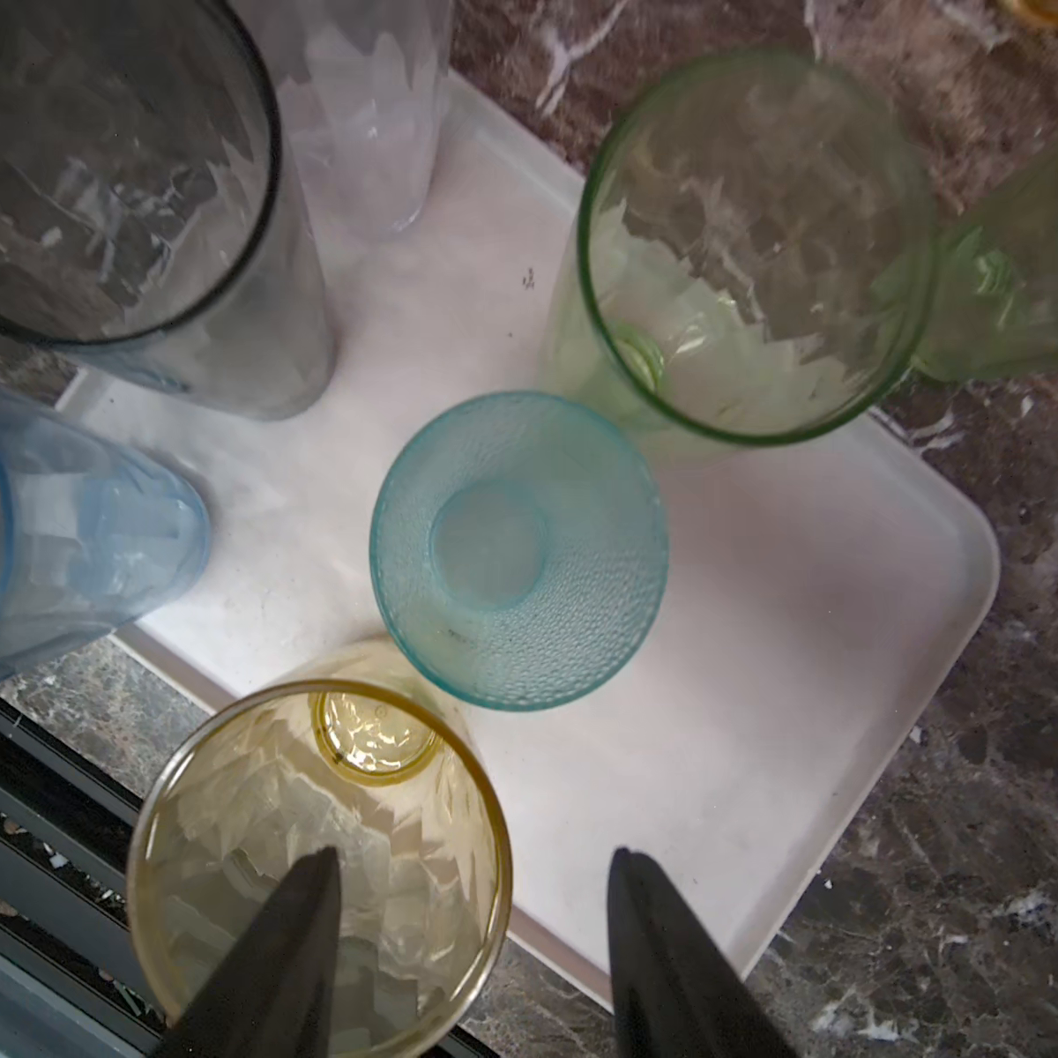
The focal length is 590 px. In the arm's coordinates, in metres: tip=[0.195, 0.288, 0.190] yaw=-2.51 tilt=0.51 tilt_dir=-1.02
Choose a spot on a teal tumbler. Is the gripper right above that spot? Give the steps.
Teal tumbler: pixel (518, 548)
Spot straight below the gripper: (464, 788)
Gap right in the image ≈ 0.015 m
Gap up in the image ≈ 0.052 m
Image right, in the arm's axes = (cos(yaw), sin(yaw)) = (cos(-2.51), sin(-2.51)) = (-0.807, -0.590)
Image up, in the arm's axes = (-sin(yaw), cos(yaw)) = (0.590, -0.807)
Move = gap right · image right + gap up · image up = 0.015 · (-0.807, -0.590) + 0.052 · (0.590, -0.807) = (0.019, -0.051) m
Target = tip + move = (0.195, 0.288) + (0.019, -0.051) = (0.214, 0.237) m
Length of the move = √(0.019² + (-0.051)²) = 0.054 m
Lined up (within 0.02 m)? 0.054 ≥ 0.02, so no
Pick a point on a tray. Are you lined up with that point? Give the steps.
Tray: pixel (774, 641)
Spot straight below the gripper: (464, 788)
Gap right in the image ≈ 0.149 m
Gap up in the image ≈ 0.017 m
Image right, in the arm's axes = (cos(yaw), sin(yaw)) = (cos(-2.51), sin(-2.51)) = (-0.807, -0.590)
Image up, in the arm's axes = (-sin(yaw), cos(yaw)) = (0.590, -0.807)
Move = gap right · image right + gap up · image up = 0.149 · (-0.807, -0.590) + 0.017 · (0.590, -0.807) = (-0.110, -0.102) m
Target = tip + move = (0.195, 0.288) + (-0.110, -0.102) = (0.085, 0.186) m
Length of the move = √((-0.110)² + (-0.102)²) = 0.150 m
Lined up (within 0.02 m)? 0.150 ≥ 0.02, so no
